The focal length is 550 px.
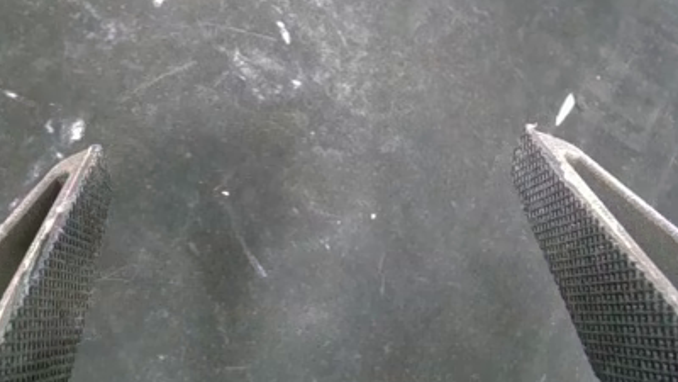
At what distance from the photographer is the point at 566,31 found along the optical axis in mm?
308

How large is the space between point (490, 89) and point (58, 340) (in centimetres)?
23.5

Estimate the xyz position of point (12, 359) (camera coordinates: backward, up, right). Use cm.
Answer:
(-7.3, -2.4, -4.6)

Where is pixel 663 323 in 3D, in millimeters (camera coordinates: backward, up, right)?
(-83, -18, 45)

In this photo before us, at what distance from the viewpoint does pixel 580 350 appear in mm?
247

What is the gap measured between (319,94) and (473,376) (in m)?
0.130

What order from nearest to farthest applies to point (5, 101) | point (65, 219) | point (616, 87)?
point (65, 219)
point (5, 101)
point (616, 87)

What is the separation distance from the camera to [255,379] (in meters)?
0.192

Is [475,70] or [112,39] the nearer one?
[112,39]

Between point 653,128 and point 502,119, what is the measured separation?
93 millimetres

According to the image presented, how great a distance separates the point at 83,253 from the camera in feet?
0.334

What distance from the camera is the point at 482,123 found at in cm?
26.7

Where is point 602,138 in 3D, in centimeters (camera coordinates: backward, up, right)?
(-29.2, 2.7, 13.0)

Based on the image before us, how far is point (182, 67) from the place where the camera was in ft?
0.718

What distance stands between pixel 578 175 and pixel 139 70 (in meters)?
0.168

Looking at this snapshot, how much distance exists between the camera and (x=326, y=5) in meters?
0.255

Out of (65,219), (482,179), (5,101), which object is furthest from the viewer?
(482,179)

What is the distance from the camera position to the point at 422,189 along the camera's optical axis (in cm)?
24.3

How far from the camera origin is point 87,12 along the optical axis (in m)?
0.210

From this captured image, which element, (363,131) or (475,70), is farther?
(475,70)

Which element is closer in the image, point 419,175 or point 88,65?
point 88,65

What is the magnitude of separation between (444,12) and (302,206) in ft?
0.431

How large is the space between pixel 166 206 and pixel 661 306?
16.0 centimetres
